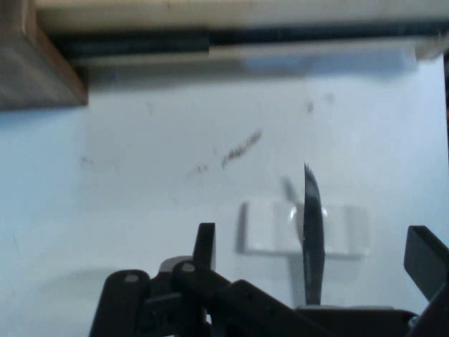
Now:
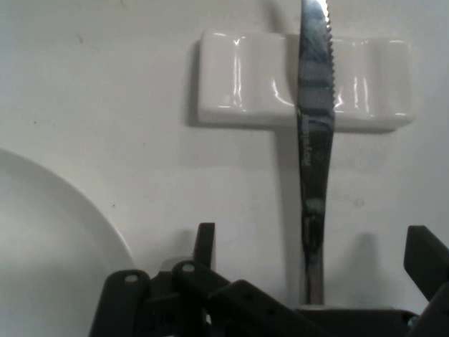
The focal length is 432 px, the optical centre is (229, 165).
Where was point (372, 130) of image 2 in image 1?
[348, 257]
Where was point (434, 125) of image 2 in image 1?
[387, 254]
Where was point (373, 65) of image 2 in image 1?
[347, 220]
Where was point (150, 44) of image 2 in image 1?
[215, 203]
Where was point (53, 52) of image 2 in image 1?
[160, 208]
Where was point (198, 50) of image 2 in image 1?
[243, 207]
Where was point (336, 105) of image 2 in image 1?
[326, 244]
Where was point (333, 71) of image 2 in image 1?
[323, 225]
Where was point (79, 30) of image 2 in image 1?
[175, 195]
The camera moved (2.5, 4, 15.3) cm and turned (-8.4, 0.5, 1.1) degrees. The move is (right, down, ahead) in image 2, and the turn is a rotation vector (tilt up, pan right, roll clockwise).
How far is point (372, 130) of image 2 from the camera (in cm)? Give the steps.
In image 1: (348, 257)
Lens distortion: small
With the camera's turn undone = (348, 257) rotated by (8.4, -0.5, -1.1) degrees = (343, 190)
Shift in y = 190 - 130 = 60 px
Pixels from centre = 190 - 165 = 25 px
Depth = (focal length * move down - pixels from centre * move ahead) / shift = (432 * 4 - 25 * 15.3) / 60 = (1728 - 382.5) / 60 = 1345.5 / 60 = 22.4 cm
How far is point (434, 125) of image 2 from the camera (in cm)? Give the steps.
In image 1: (387, 254)
Lens distortion: small
With the camera's turn undone = (387, 254) rotated by (8.4, -0.5, -1.1) degrees = (381, 186)
Shift in y = 186 - 125 = 61 px
Pixels from centre = 186 - 165 = 21 px
Depth = (focal length * move down - pixels from centre * move ahead) / shift = (432 * 4 - 21 * 15.3) / 61 = (1728 - 321.3) / 61 = 1406.7 / 61 = 23.1 cm
